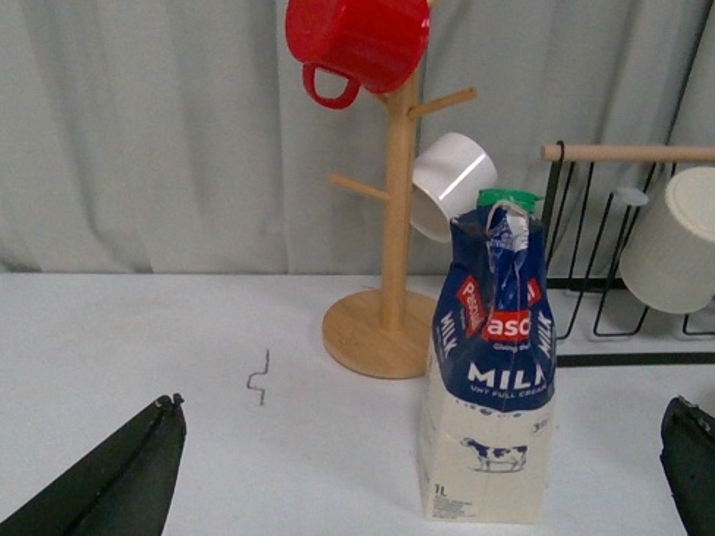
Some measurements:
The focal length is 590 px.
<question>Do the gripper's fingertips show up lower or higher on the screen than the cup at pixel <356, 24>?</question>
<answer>lower</answer>
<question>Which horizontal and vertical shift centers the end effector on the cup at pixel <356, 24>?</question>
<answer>left by 0.010 m, up by 0.027 m</answer>
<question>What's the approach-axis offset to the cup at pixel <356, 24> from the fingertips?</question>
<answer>0.298 m</answer>
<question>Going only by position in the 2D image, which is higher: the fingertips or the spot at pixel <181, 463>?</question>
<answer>the fingertips</answer>
